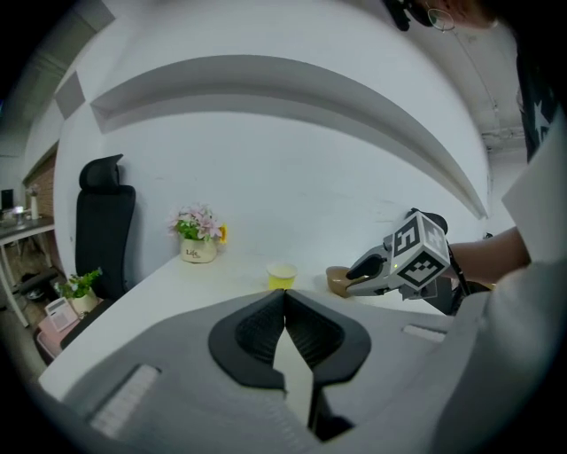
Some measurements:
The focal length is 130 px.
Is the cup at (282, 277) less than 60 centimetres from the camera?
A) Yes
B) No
A) Yes

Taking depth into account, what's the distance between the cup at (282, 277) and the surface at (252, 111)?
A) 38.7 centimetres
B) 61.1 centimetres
B) 61.1 centimetres

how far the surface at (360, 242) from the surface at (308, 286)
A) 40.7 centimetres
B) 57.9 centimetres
A) 40.7 centimetres

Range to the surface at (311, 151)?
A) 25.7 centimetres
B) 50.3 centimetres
B) 50.3 centimetres

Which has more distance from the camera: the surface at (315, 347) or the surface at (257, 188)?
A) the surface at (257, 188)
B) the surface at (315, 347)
A) the surface at (257, 188)

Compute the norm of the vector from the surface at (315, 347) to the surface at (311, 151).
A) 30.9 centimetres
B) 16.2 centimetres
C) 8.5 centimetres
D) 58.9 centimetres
D) 58.9 centimetres

